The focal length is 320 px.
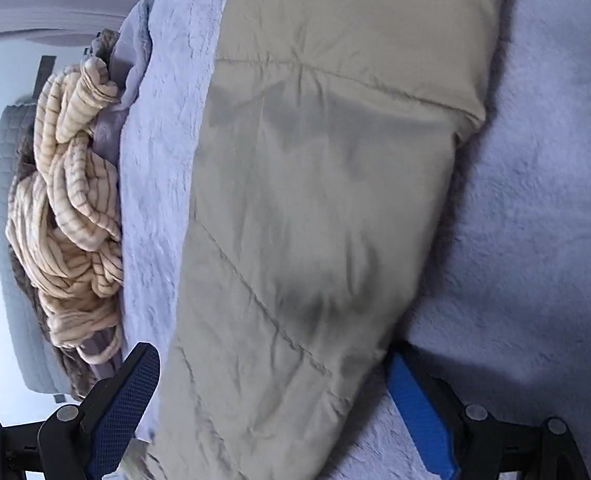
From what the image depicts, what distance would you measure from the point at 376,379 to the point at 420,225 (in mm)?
62

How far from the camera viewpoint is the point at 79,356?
20.62 inches

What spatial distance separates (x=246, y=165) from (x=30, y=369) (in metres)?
2.06

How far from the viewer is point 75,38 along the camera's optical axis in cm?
118.5

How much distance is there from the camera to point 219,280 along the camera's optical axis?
17.2 cm

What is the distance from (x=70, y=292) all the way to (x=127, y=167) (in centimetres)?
28.4

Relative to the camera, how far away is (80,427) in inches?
2.17

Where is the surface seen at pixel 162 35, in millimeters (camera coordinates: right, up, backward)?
(-138, 227, -275)

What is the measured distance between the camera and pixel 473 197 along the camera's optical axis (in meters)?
0.09

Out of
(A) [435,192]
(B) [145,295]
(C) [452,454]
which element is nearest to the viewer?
(C) [452,454]

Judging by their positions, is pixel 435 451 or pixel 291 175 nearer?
pixel 435 451

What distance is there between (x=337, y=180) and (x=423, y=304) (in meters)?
0.05

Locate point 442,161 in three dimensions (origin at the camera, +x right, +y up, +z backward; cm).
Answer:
(4.0, 2.2, -7.8)

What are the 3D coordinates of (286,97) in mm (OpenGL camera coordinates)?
(-3, 59, -123)

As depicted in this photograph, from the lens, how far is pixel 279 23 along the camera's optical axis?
12.3 cm

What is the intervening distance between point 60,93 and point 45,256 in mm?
285

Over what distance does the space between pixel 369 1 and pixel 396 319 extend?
0.11 meters

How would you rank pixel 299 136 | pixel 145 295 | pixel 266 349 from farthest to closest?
pixel 145 295 → pixel 266 349 → pixel 299 136

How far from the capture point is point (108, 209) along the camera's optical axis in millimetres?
448

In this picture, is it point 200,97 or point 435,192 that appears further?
point 200,97

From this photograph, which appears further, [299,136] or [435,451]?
[299,136]

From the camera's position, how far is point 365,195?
97 mm

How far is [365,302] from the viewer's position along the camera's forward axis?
101 mm
